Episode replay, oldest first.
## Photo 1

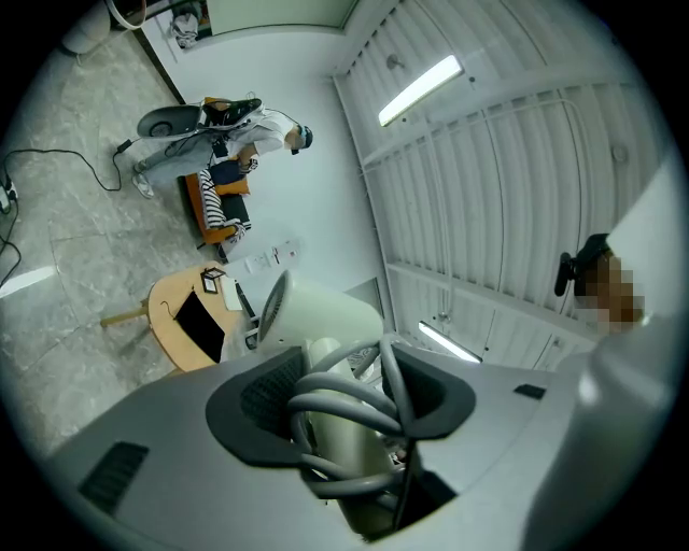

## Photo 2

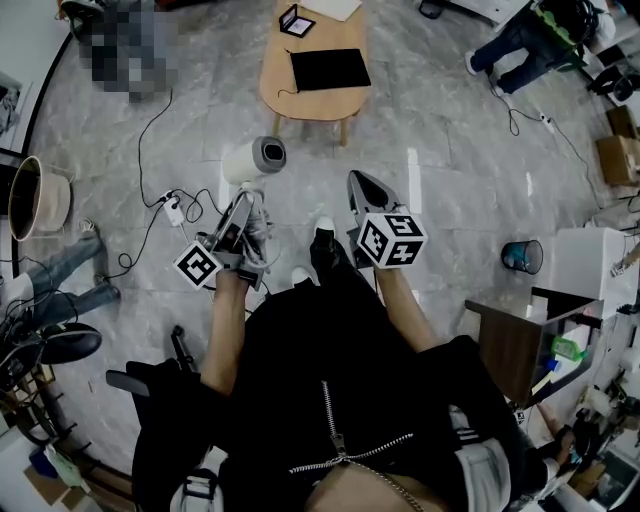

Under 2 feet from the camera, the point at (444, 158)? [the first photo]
no
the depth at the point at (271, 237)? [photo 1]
approx. 7.7 feet
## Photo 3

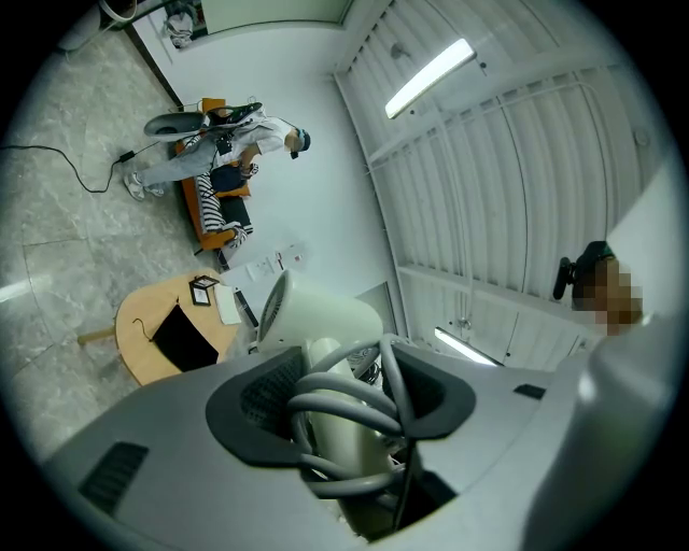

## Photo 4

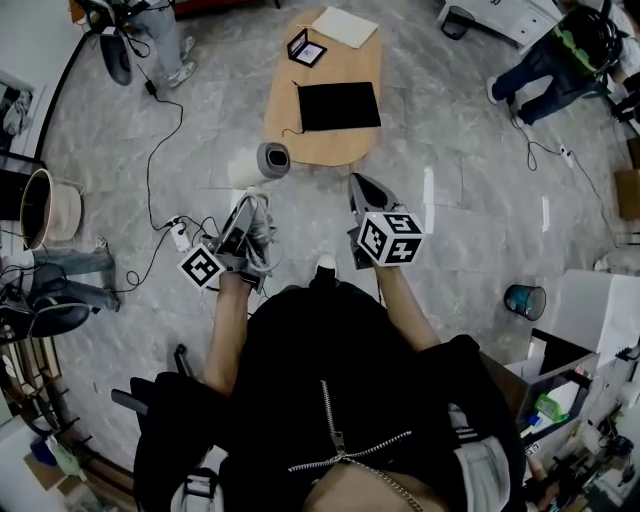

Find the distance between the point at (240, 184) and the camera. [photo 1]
approx. 6.3 feet
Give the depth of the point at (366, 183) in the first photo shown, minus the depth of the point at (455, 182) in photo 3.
4.0 feet
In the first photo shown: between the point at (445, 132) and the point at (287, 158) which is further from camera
the point at (287, 158)
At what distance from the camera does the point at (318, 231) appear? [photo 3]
approx. 7.9 feet
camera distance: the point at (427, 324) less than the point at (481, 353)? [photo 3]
no
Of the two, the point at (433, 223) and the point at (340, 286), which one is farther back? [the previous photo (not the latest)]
the point at (340, 286)
